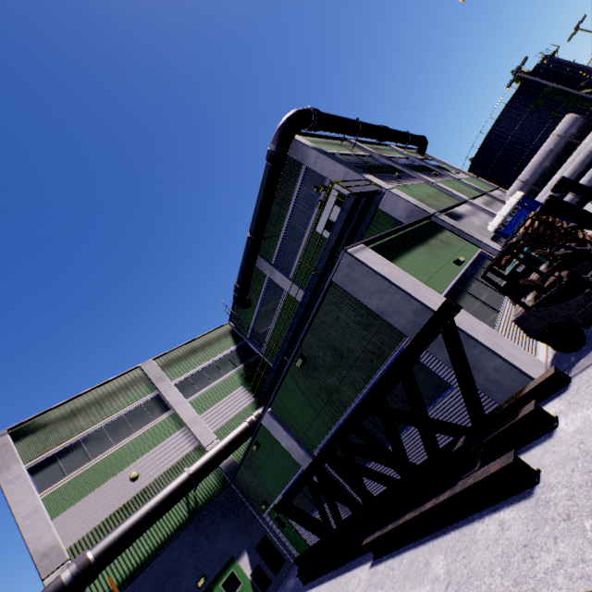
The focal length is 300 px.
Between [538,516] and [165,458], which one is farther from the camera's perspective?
[165,458]

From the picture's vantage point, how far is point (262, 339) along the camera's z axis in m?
23.5

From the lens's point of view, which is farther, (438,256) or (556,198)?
(438,256)

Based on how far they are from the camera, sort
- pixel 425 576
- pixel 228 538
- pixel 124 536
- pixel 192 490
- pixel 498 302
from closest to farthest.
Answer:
pixel 425 576 → pixel 498 302 → pixel 124 536 → pixel 228 538 → pixel 192 490

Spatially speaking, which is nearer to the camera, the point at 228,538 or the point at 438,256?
the point at 438,256

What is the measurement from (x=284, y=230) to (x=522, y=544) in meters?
17.7

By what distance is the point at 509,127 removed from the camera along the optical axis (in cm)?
4266

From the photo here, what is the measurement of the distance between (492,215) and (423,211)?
8.30m

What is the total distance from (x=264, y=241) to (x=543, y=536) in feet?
63.3

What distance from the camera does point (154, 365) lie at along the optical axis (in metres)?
21.0

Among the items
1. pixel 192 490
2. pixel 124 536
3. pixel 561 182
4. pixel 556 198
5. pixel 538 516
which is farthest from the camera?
pixel 192 490

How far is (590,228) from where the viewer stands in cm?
542

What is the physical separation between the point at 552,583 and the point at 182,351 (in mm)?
22979

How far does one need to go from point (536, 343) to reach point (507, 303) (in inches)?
66.8

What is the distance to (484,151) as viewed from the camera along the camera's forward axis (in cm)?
4609

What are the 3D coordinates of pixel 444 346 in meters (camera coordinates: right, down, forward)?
(3.42, 1.16, 6.82)

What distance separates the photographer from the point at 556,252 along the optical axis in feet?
19.6

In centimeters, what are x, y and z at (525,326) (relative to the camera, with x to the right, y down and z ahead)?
(487, 66, 627)

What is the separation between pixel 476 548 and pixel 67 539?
17552 millimetres

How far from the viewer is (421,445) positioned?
8336 millimetres

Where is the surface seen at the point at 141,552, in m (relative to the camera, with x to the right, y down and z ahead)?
(-7.24, 12.07, 13.92)

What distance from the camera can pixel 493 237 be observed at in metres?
15.2

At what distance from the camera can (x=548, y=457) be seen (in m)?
4.42
